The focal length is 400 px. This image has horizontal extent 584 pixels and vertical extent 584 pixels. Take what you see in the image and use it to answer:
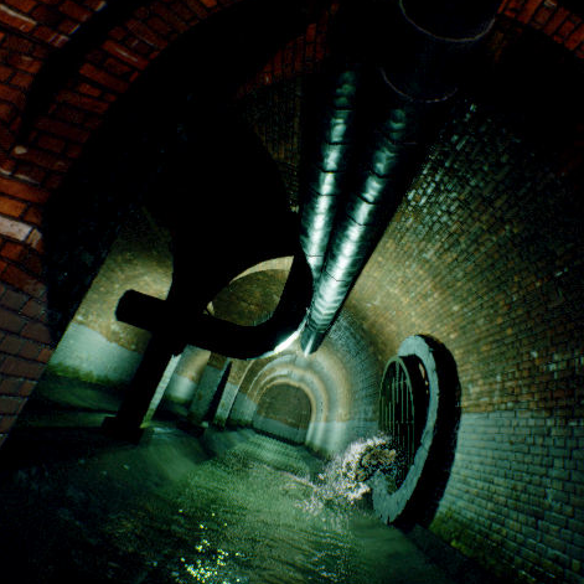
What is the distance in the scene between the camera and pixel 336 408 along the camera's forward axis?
19.3 metres

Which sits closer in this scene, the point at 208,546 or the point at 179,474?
the point at 208,546

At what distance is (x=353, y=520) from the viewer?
294 inches

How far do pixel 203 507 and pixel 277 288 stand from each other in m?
6.32

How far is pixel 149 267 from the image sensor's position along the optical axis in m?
13.3

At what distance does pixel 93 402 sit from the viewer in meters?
14.1

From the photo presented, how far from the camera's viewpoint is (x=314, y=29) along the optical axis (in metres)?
2.72

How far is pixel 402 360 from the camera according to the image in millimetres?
7324

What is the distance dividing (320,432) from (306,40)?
2309cm

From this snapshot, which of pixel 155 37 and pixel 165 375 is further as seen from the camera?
pixel 165 375

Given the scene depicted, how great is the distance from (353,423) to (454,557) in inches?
371

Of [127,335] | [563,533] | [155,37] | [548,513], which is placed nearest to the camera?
[155,37]

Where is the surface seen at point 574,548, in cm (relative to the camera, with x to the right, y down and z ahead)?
(226, 204, 309)

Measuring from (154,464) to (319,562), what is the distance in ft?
8.97

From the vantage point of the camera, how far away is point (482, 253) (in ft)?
16.7

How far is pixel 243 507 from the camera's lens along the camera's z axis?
22.3 ft

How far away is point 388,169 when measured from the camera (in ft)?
12.2

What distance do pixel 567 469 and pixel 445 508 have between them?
248 centimetres

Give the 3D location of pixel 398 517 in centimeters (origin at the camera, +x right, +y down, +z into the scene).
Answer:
(172, 358, 632)

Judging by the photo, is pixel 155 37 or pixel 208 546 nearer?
pixel 155 37

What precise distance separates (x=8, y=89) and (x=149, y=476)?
16.4 feet

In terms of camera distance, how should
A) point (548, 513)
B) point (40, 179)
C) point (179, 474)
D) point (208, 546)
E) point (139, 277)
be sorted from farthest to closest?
1. point (139, 277)
2. point (179, 474)
3. point (208, 546)
4. point (548, 513)
5. point (40, 179)

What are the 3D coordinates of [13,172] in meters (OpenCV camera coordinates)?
(-1.32, -0.57, 1.96)
